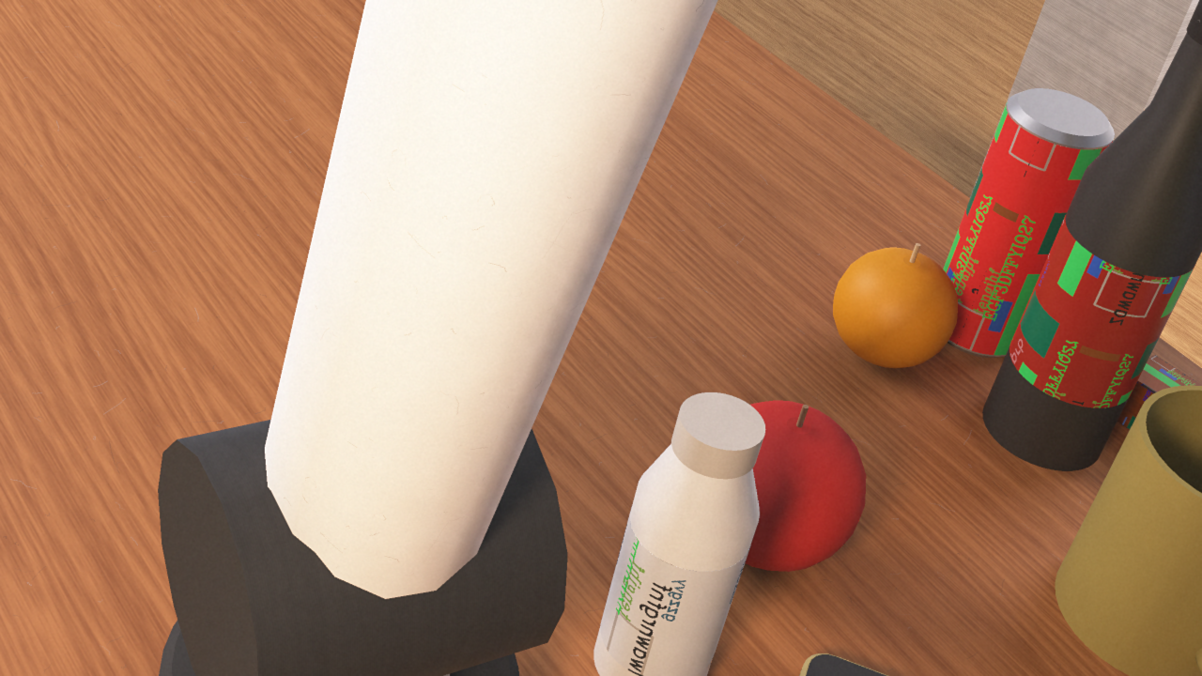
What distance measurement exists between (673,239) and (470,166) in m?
0.524

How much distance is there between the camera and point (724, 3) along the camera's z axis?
10.323 ft

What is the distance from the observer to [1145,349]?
2.308 ft

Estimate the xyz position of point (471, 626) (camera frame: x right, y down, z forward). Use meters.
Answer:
(-0.039, 0.088, 0.471)

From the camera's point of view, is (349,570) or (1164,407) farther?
(1164,407)

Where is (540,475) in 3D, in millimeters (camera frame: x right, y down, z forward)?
(-19, 43, 479)

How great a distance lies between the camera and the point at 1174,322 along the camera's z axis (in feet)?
8.138

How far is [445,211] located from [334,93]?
0.592 metres

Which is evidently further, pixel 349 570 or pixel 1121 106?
pixel 1121 106

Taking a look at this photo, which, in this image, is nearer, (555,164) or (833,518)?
(555,164)

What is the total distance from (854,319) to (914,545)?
12.7 centimetres

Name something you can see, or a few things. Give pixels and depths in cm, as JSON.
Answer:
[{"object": "can", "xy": [1019, 212], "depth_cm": 75.1}]

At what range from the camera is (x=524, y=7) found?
11.50 inches

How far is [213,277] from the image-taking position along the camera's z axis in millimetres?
742

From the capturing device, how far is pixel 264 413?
2.204 ft

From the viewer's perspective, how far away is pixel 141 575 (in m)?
0.587

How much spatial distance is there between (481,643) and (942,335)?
357 mm

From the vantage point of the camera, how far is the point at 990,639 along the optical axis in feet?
2.107
